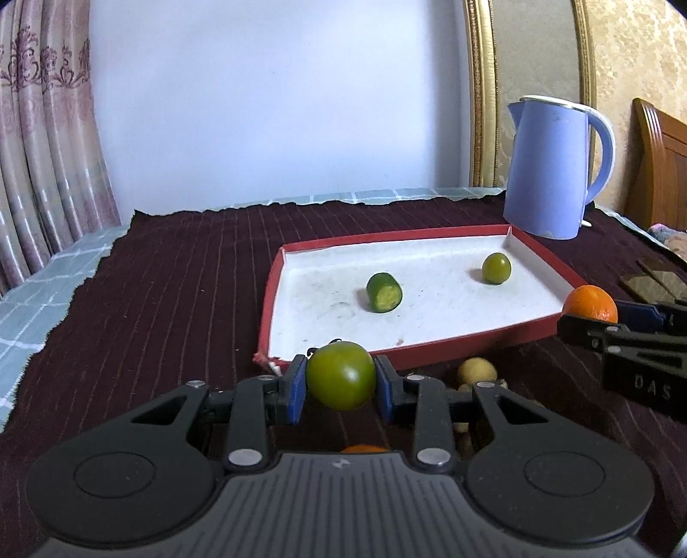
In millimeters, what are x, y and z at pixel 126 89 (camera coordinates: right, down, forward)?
(-727, -665, 754)

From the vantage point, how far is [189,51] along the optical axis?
70.8 centimetres

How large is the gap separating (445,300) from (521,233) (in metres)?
0.174

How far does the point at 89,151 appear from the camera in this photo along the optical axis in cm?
83.3

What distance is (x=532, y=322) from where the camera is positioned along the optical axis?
0.780 feet

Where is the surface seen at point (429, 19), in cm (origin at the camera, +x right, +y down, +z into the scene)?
(24.7, -74.6, 64.4)

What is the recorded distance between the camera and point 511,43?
578mm

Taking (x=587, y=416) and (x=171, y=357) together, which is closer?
(x=587, y=416)

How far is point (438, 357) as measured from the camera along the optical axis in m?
0.241

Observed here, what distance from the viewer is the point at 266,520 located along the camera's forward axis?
0.140 feet

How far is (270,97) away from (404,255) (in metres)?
0.701

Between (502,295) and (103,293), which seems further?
(103,293)

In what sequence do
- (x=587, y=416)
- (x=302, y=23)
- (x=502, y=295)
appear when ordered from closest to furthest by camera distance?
(x=587, y=416) → (x=502, y=295) → (x=302, y=23)

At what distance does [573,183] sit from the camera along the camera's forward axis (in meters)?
0.410

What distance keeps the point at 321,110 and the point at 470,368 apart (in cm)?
83.4

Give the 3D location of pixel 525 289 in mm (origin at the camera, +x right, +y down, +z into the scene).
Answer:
(215, 4, 330)

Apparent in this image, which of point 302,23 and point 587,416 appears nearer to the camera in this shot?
point 587,416

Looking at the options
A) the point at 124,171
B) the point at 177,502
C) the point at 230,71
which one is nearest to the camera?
the point at 177,502

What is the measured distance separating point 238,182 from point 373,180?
0.417m

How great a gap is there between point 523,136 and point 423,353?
0.430 m

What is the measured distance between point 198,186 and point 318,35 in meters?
0.605

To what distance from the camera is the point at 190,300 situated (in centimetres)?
35.8

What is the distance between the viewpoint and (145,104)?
2.594 feet
